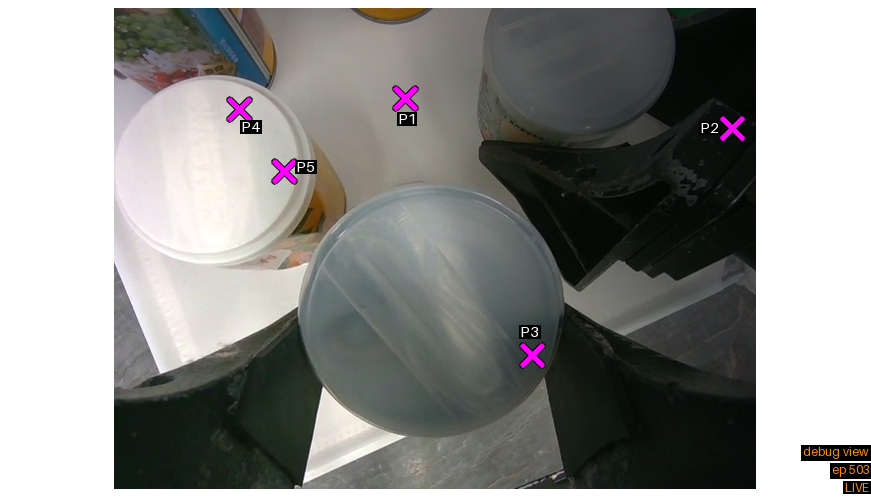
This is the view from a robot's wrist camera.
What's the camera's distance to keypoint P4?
I'd estimate 0.126m.
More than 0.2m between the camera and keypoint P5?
no
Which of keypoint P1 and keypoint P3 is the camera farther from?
My answer is keypoint P1.
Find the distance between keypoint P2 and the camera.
That's 0.082m.
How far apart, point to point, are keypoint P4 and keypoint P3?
Roughly 0.119m.
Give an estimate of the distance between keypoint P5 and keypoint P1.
0.098m or so.
